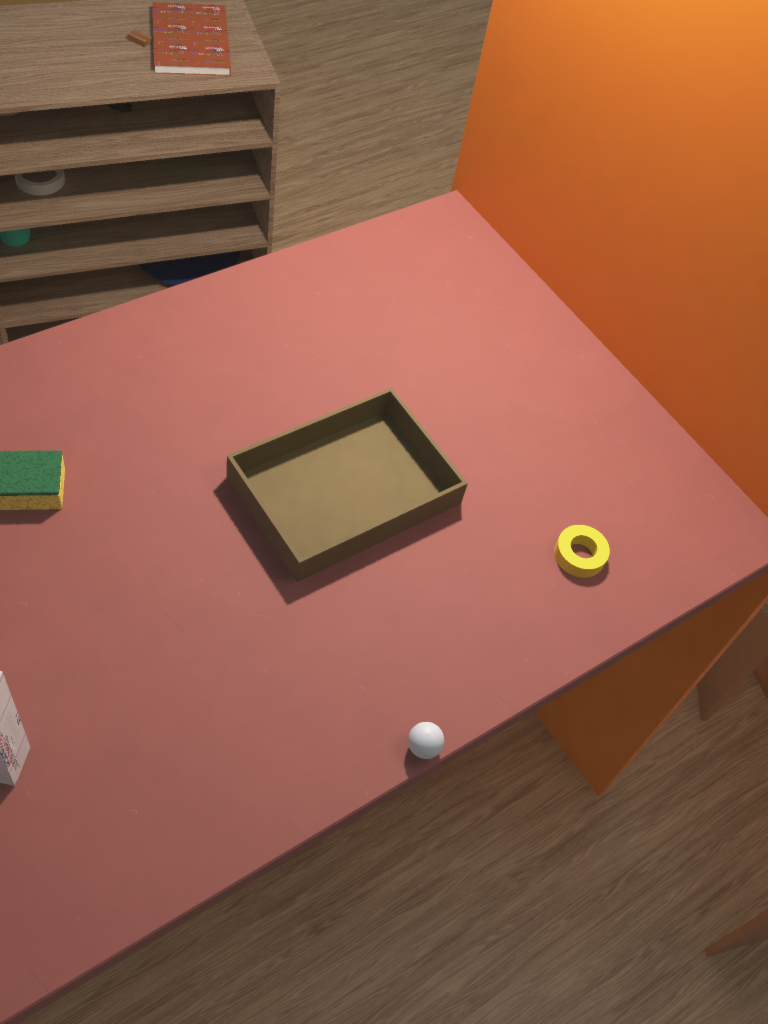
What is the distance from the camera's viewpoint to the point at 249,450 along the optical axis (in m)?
1.234

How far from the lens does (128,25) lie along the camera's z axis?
81.25 inches

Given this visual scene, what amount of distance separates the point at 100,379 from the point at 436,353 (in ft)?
1.414

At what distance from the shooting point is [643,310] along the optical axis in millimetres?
1367

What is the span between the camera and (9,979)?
0.929 m

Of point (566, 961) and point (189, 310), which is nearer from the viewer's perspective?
point (189, 310)

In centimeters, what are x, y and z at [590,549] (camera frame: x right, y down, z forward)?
(24.3, 4.4, 126.3)

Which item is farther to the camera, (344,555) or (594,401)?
(594,401)

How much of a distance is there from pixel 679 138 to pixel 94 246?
4.685 feet

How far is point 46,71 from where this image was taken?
6.406 ft

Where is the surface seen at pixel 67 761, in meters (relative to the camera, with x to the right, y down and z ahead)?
(-0.308, 0.243, 1.043)

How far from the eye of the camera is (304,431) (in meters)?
1.269

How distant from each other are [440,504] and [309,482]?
0.515 feet

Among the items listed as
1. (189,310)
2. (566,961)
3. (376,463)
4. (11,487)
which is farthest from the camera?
(566,961)

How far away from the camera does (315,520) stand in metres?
1.235

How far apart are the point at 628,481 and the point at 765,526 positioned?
17.5cm

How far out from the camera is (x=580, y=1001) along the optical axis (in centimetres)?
179.4
